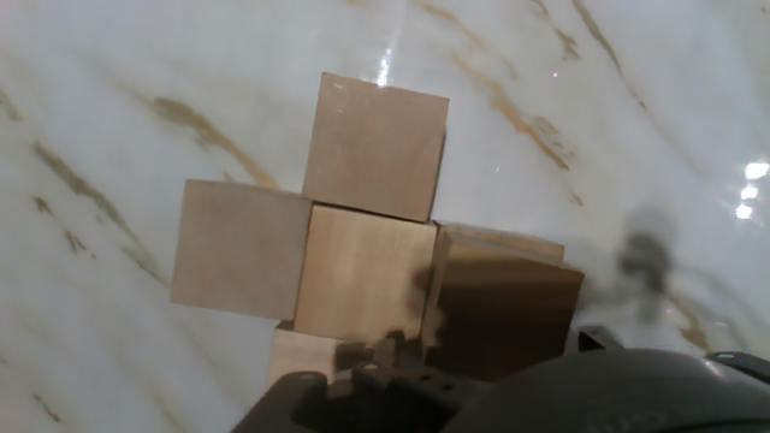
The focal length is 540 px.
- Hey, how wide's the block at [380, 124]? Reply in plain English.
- 5.8 centimetres
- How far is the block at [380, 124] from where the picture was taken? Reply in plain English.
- Roughly 24.4 centimetres from the viewpoint.
